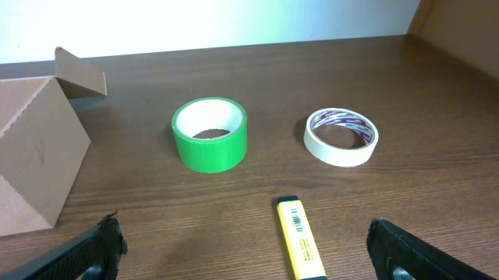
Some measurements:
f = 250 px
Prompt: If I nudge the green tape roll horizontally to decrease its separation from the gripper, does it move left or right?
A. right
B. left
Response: A. right

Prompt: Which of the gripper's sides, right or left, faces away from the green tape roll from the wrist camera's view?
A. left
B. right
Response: B. right

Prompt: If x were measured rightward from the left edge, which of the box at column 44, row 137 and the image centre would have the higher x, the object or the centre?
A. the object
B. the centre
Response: B. the centre

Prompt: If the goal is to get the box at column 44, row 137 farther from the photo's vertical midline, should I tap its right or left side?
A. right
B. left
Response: A. right

